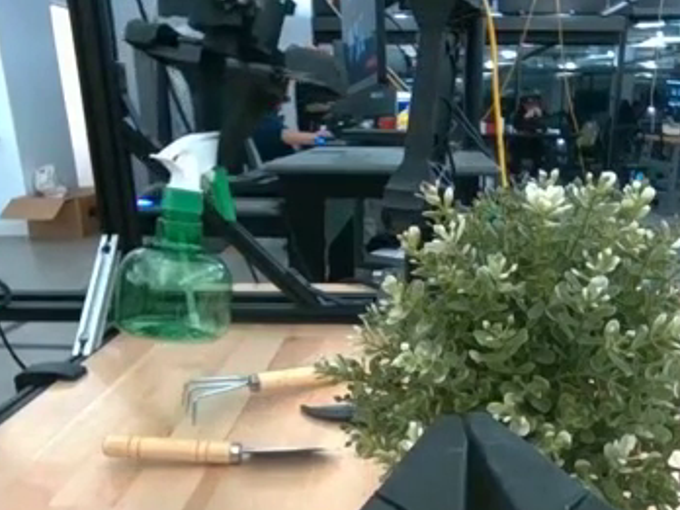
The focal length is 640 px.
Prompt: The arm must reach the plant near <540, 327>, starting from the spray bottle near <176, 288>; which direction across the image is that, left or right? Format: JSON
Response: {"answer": "right"}

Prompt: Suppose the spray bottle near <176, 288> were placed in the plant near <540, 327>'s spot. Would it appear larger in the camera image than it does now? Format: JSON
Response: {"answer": "yes"}

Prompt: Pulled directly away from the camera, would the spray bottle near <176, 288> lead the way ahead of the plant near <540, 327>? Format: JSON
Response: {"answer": "yes"}

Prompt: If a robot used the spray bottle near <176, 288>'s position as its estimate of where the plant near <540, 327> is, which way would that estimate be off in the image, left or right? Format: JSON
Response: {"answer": "left"}

